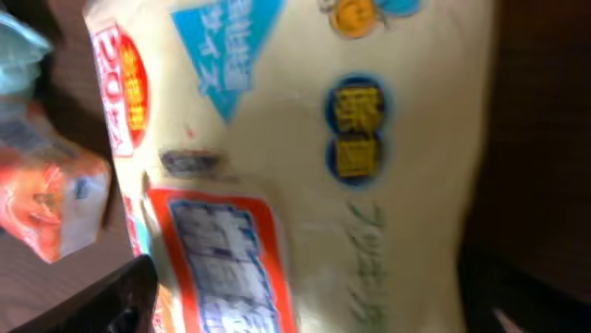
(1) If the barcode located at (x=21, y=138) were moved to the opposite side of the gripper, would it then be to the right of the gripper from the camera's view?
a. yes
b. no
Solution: a
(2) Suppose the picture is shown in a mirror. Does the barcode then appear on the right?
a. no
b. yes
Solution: b
